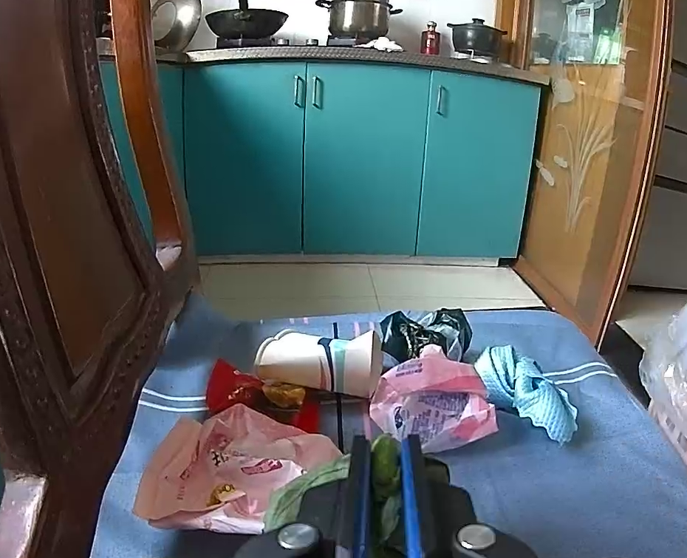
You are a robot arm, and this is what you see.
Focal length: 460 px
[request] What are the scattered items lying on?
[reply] A blue cloth with white stripes
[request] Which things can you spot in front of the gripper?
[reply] Pink wrappers, red wrapper, paper cups, dark bag, light blue rag, green leafy scraps
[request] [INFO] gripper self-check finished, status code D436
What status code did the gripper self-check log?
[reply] The self-check logged status code D436.
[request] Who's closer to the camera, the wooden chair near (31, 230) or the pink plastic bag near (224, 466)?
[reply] It looks like the wooden chair is nearer.
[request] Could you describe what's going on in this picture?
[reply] A gripper is reaching over a blue cloth strewn with crumpled wrappers, a paper cup, a rag and some green leafy scraps. A carved wooden chair stands on the left. Behind it all is a kitchen with teal cabinets and pots on the counter.
